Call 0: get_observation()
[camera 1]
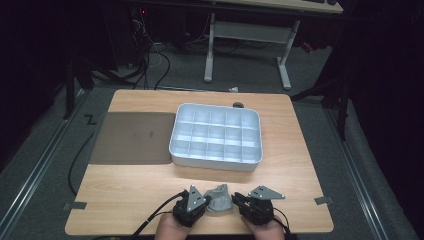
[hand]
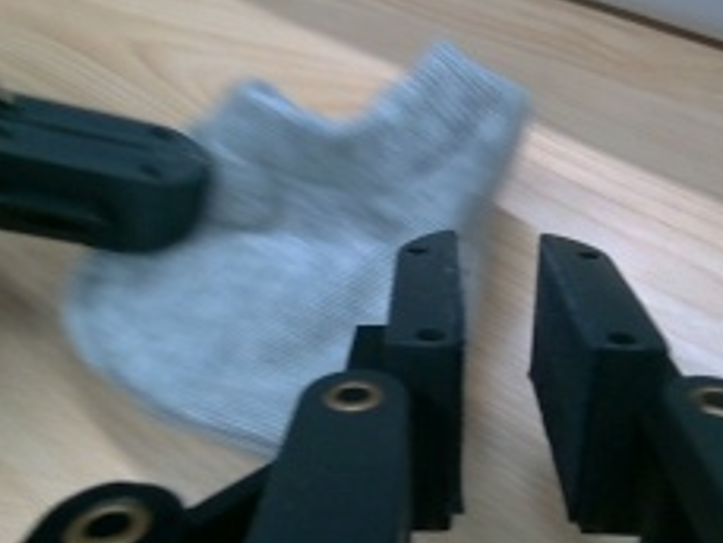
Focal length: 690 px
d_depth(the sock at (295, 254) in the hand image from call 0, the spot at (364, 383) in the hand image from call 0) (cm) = 6.6
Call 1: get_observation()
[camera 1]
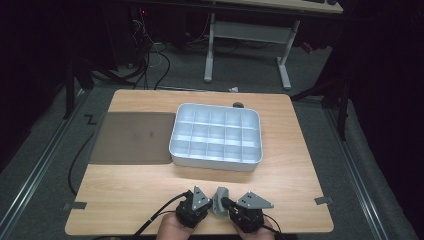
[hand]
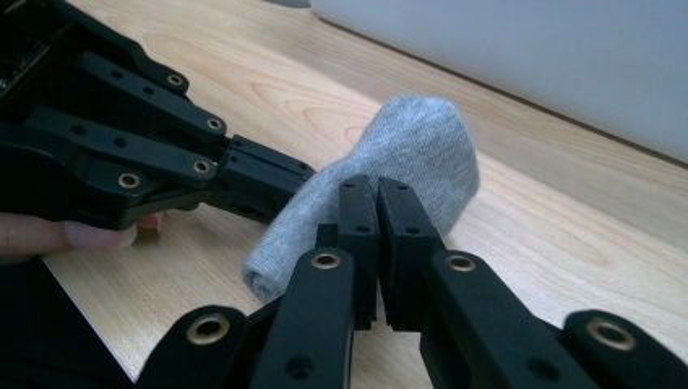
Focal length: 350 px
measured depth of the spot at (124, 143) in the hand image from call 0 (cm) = 13.1
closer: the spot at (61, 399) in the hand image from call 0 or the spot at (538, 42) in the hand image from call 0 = spot at (61, 399) in the hand image from call 0
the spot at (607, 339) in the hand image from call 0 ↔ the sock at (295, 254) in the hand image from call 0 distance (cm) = 7.6
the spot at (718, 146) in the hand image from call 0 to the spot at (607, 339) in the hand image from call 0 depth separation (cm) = 7.3
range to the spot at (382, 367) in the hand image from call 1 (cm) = 11.6
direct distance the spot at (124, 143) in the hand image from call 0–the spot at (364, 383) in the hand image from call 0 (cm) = 8.3
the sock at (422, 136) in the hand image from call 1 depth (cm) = 9.3
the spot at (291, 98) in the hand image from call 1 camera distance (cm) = 20.7
